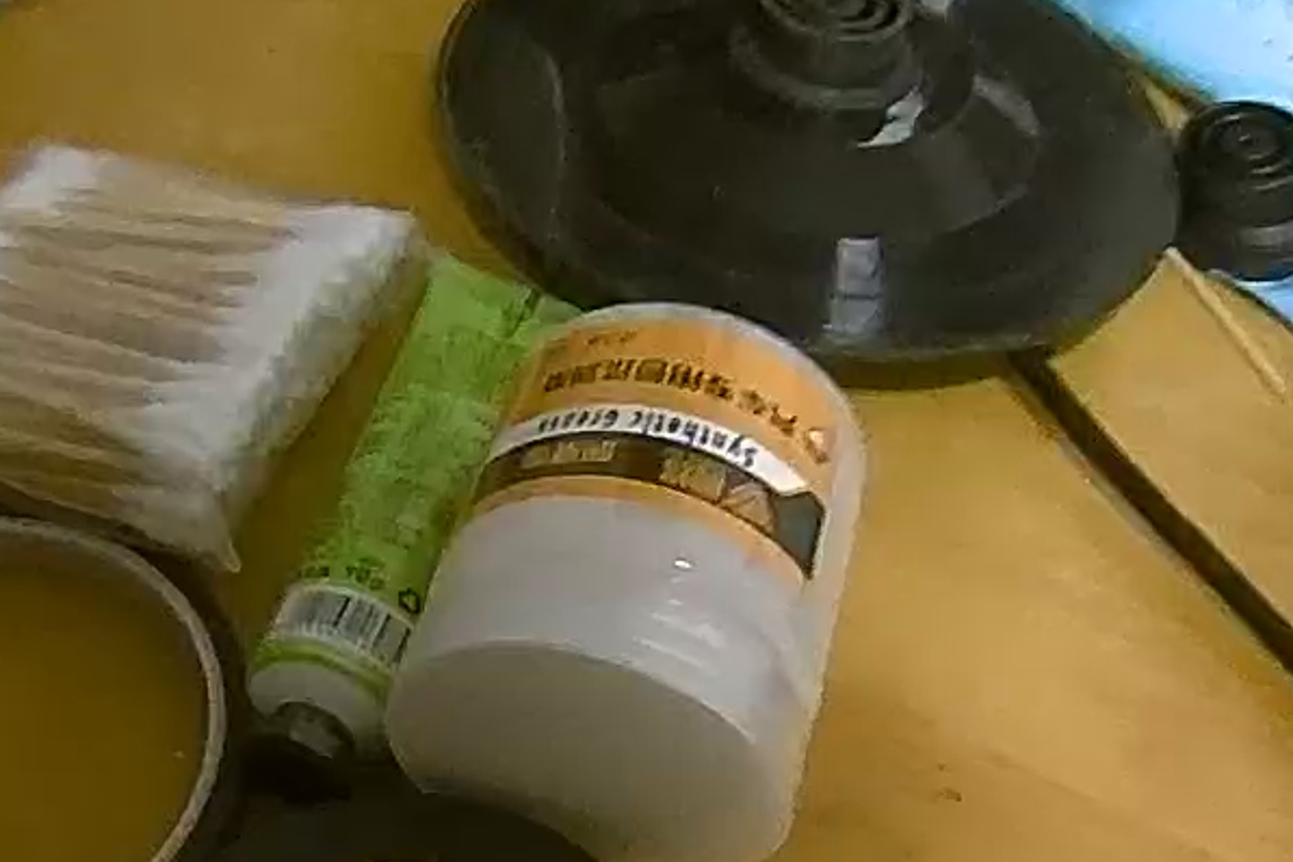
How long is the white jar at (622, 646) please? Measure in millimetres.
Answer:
Best guess, 69 mm.
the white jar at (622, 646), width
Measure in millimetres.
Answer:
47 mm wide.
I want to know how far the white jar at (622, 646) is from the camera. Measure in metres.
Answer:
That's 0.186 m.
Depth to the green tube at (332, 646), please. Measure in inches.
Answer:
Approximately 8.5 in.
